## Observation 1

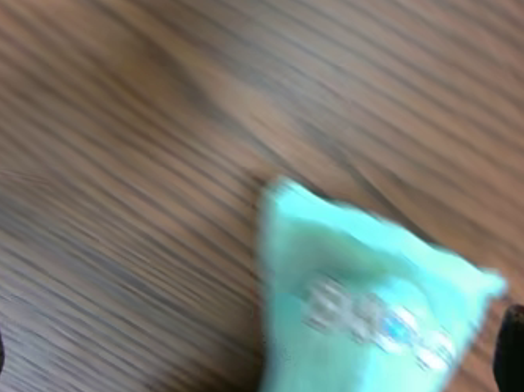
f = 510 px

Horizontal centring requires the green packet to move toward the left.
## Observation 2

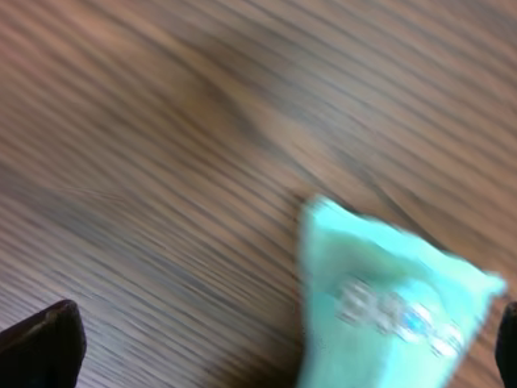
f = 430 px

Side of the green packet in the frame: right.
